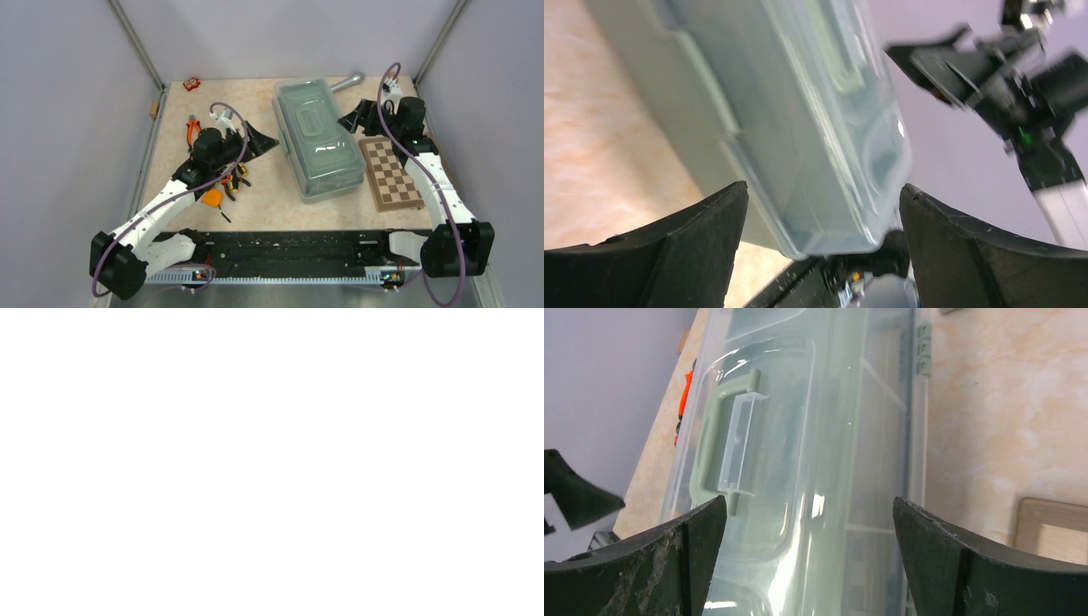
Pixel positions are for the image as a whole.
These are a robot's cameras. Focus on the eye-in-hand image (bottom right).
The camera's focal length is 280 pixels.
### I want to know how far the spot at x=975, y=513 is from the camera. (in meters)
Estimated at 0.306 m.

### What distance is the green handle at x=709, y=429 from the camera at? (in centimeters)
About 22.7 cm.

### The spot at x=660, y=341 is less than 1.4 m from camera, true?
yes

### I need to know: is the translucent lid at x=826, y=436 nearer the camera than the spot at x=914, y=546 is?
no

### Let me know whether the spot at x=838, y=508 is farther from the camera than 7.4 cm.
yes

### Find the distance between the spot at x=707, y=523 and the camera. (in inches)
The depth is 4.7 in.

